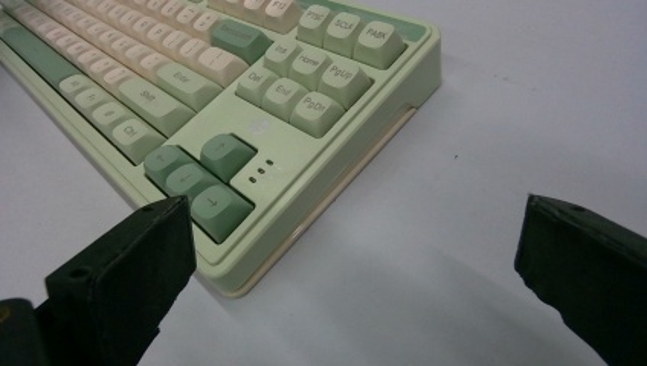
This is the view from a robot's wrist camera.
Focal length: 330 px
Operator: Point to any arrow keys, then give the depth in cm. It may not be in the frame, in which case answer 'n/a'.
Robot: (199, 179), 12.9 centimetres
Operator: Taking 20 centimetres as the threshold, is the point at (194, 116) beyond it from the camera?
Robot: no
